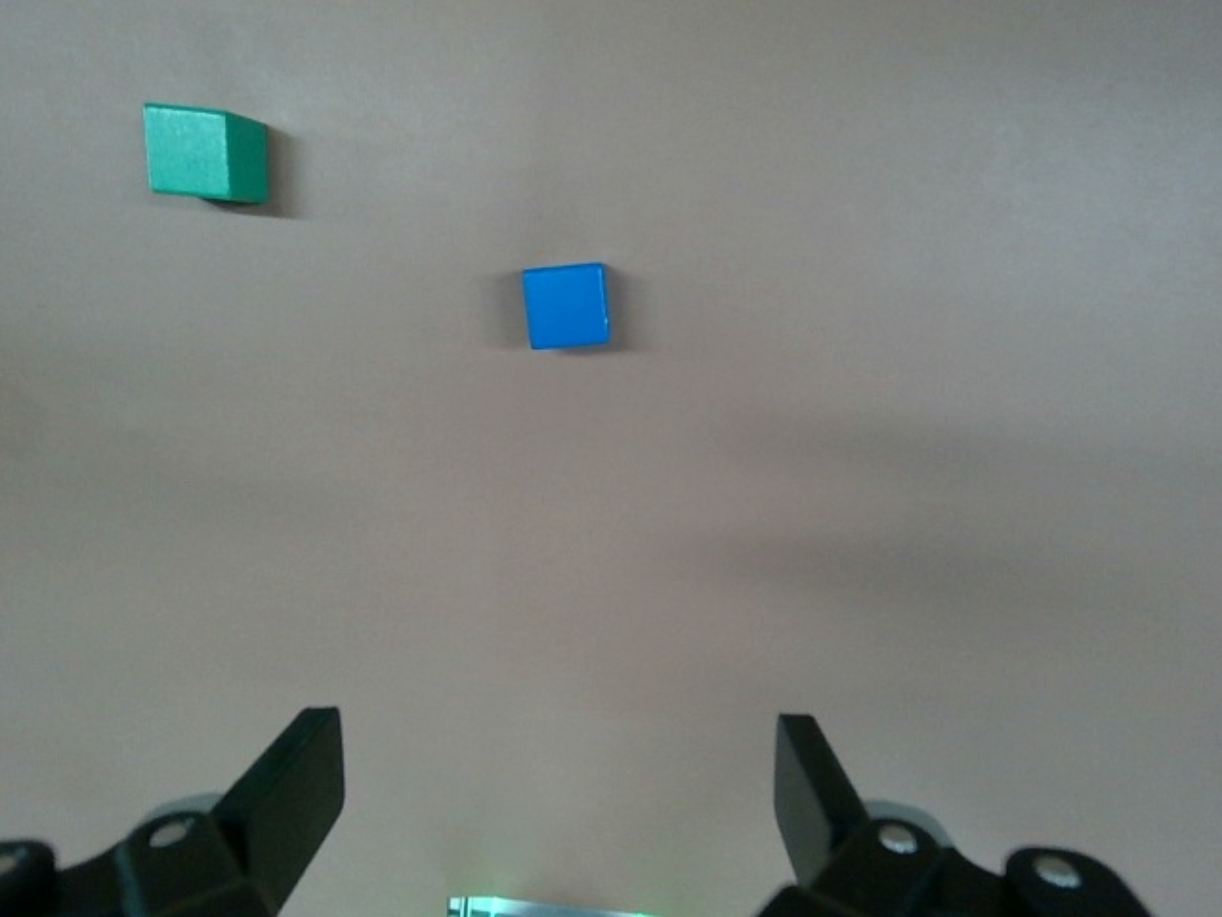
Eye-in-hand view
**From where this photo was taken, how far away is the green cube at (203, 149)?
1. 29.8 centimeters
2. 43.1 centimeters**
2.

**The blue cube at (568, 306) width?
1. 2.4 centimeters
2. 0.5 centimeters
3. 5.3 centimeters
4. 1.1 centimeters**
3.

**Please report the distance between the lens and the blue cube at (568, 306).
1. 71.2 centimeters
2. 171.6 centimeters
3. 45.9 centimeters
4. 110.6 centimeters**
3.

